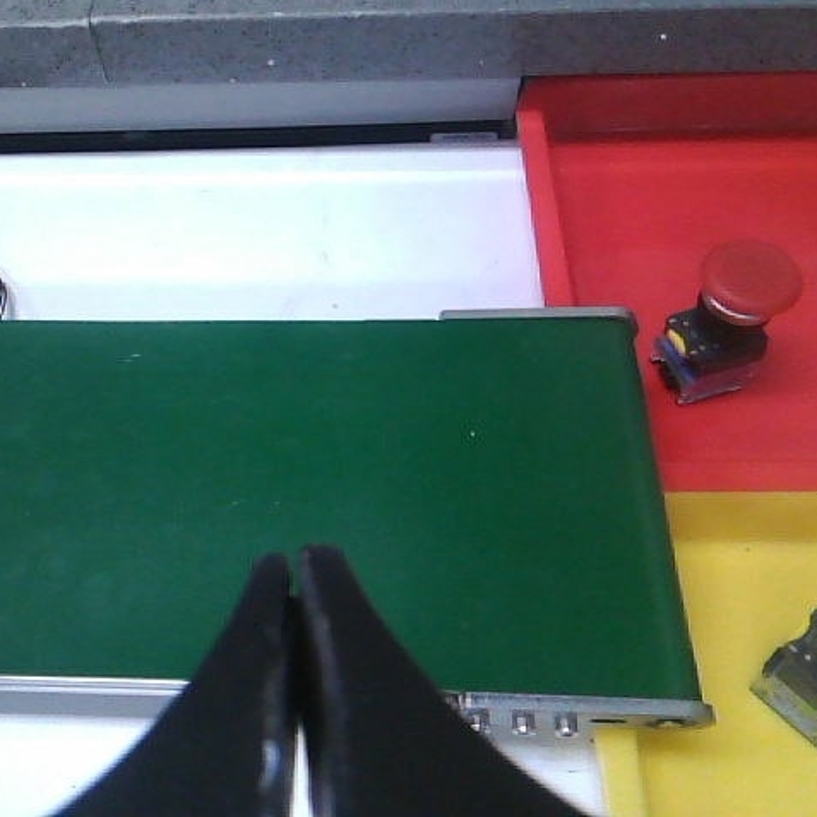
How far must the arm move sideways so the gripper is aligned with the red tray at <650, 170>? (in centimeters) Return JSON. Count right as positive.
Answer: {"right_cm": 19.5}
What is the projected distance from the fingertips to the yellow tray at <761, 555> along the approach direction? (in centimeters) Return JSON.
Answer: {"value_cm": 19.8}
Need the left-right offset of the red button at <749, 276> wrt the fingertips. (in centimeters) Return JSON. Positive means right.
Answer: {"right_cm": 17.9}
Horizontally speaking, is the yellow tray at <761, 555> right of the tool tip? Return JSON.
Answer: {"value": true}
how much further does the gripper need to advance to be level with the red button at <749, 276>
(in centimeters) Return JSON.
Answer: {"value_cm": 22.5}
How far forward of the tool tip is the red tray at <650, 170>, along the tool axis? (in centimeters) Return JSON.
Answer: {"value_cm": 36.9}
